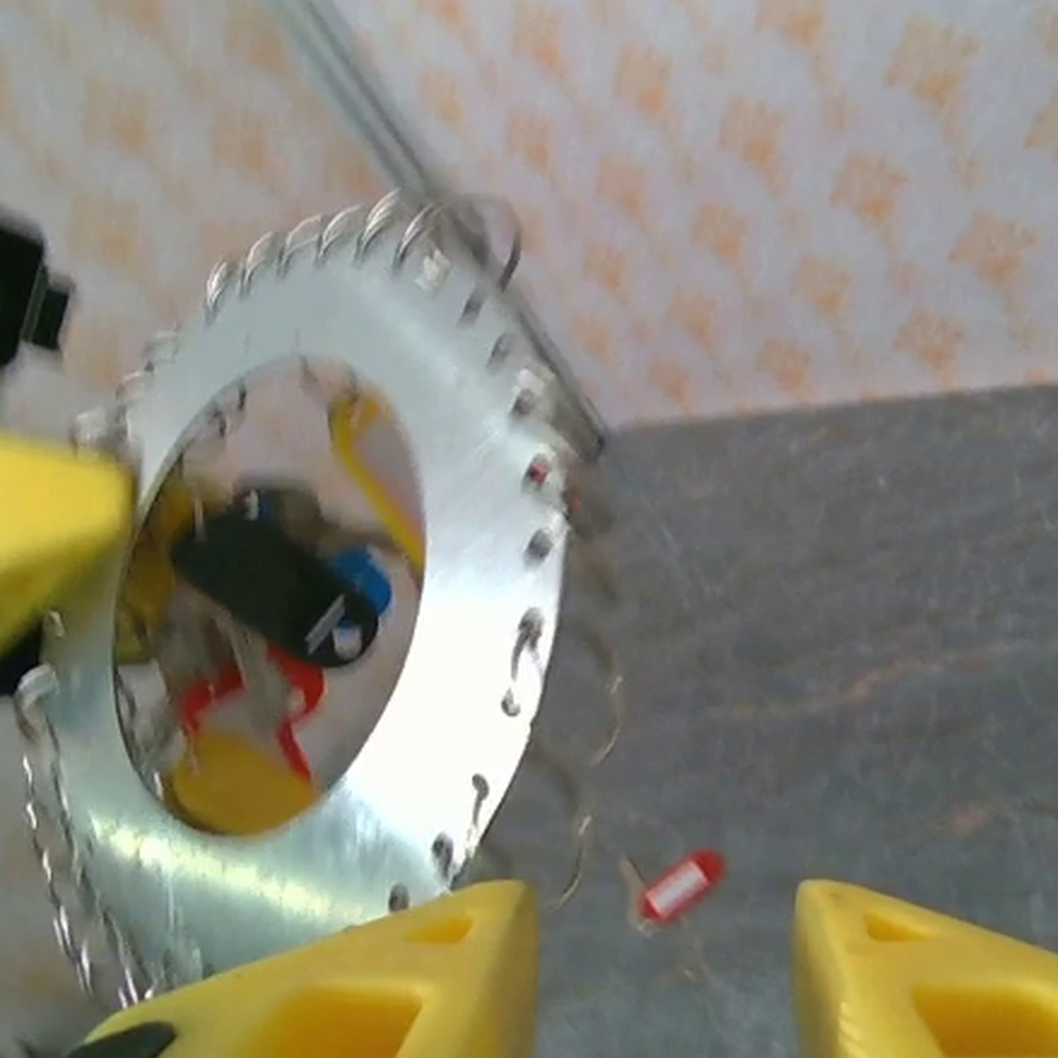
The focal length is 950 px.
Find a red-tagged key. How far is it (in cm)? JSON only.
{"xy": [695, 873], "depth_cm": 48.6}
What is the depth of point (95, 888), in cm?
17.4
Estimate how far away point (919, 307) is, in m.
0.69
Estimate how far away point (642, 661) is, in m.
0.65
